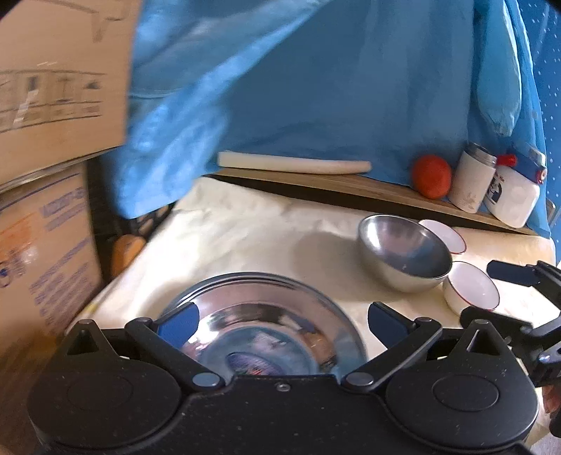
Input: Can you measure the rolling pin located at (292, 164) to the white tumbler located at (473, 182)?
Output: approx 294 millimeters
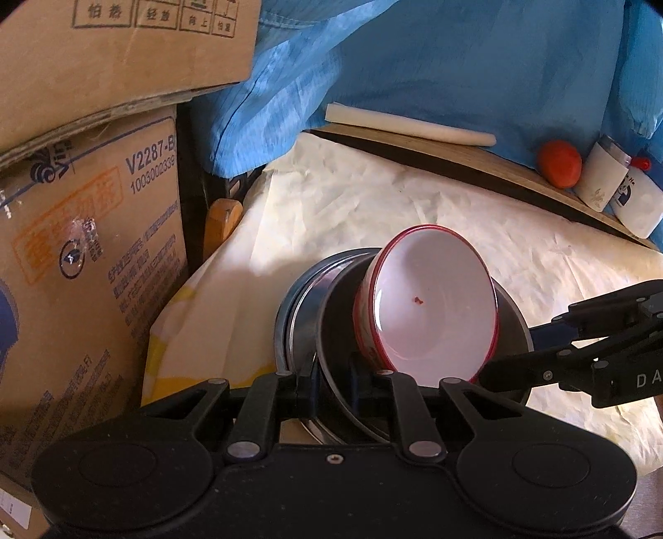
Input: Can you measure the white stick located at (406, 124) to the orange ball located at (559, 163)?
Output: approx 224 millimeters
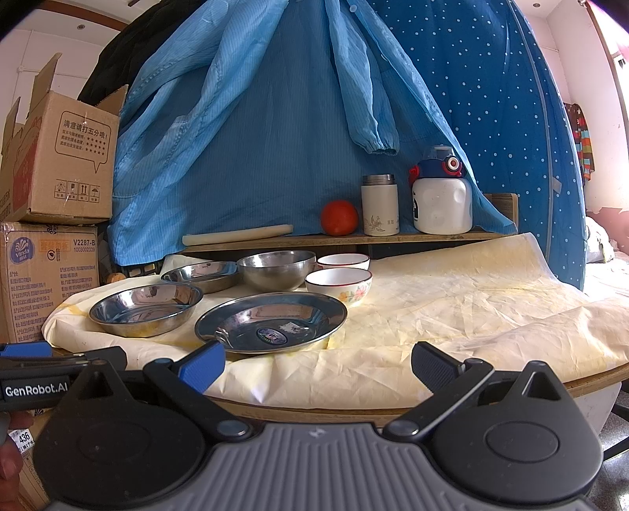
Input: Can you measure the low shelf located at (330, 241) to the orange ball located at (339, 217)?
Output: approx 47 millimeters
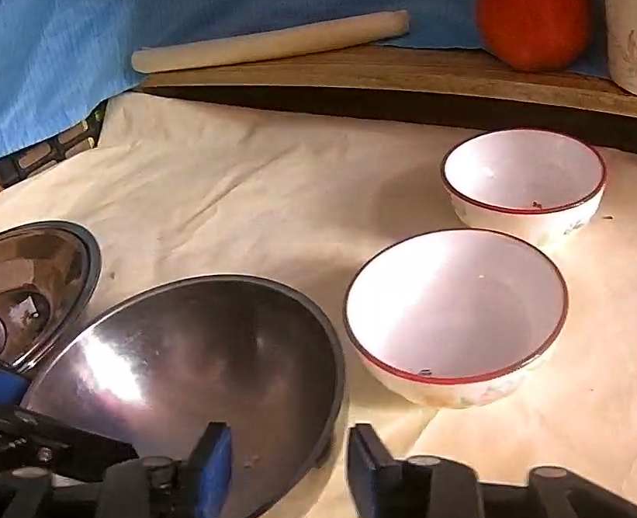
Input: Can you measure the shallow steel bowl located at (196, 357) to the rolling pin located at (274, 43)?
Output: approx 281 millimeters
